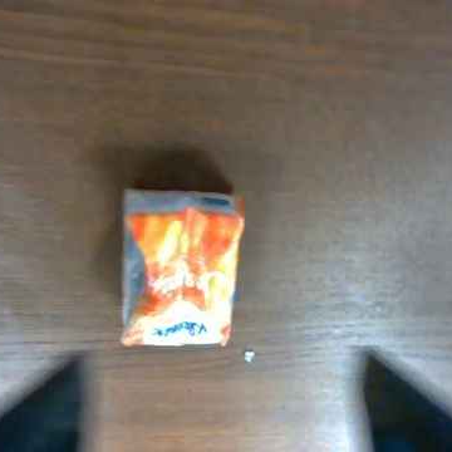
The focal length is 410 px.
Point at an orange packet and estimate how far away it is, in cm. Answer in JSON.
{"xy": [183, 225], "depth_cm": 16.8}
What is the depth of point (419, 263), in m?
0.220
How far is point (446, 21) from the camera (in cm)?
16.6
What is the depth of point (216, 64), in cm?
16.7
